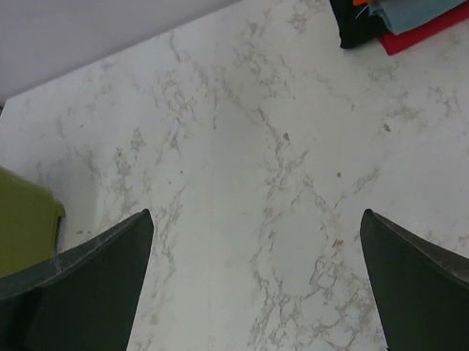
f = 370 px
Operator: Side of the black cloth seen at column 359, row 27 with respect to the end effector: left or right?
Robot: Right.
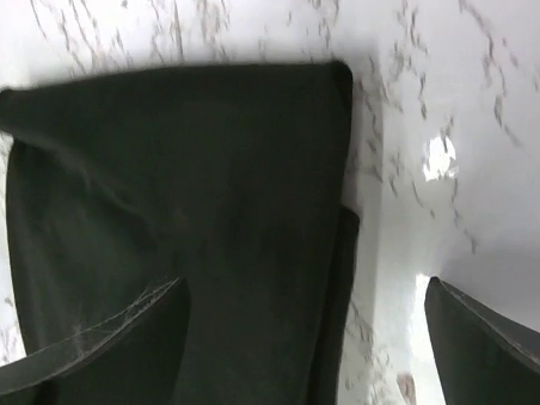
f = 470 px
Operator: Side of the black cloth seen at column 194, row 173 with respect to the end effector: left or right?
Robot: Left.
